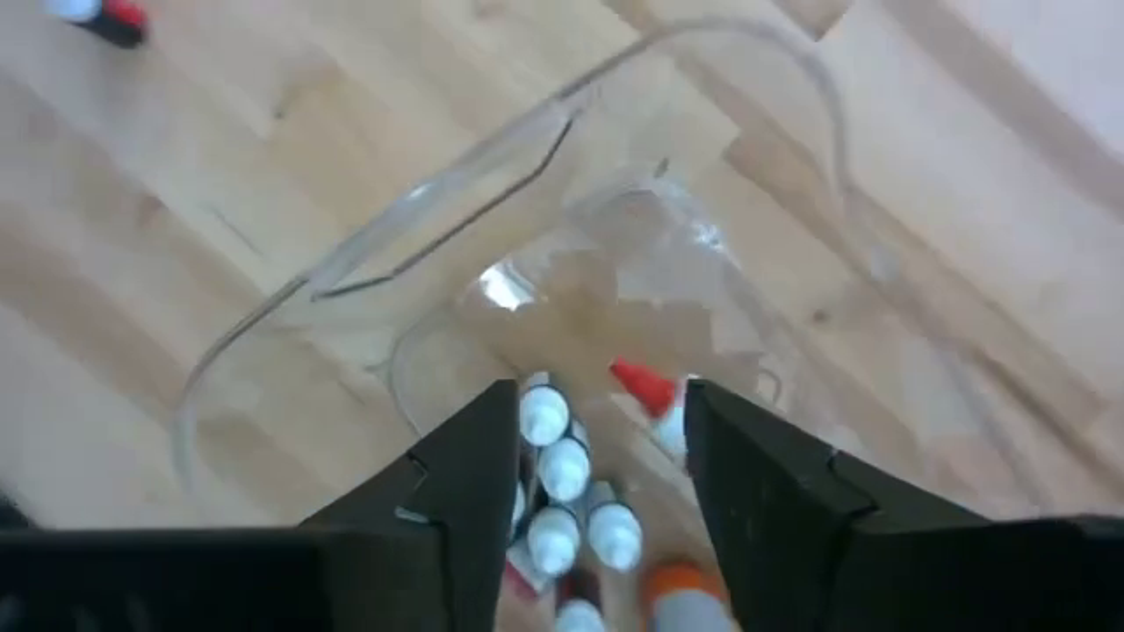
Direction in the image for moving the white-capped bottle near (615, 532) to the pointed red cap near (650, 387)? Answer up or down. Up.
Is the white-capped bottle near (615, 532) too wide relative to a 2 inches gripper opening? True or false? False.
